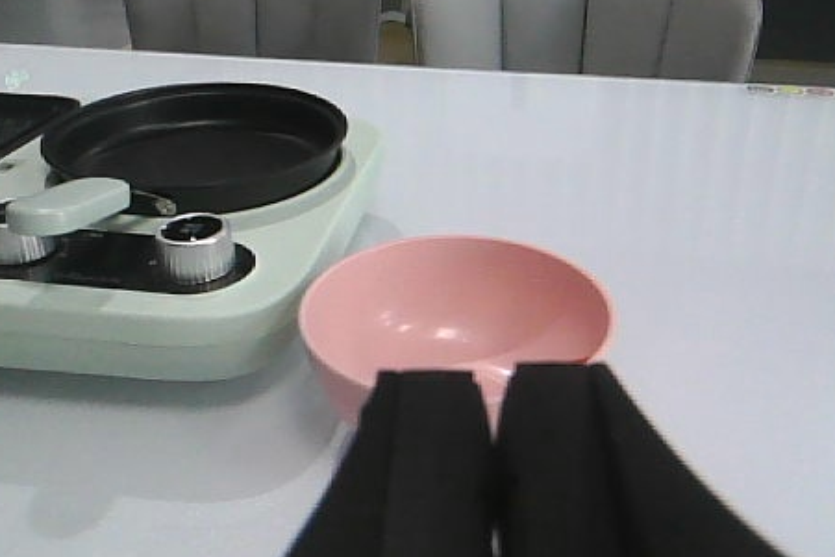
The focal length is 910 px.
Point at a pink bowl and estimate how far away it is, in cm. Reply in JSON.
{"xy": [461, 308], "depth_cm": 43.9}
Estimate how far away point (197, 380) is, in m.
0.394
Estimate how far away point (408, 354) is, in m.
0.424
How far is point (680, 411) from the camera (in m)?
0.423
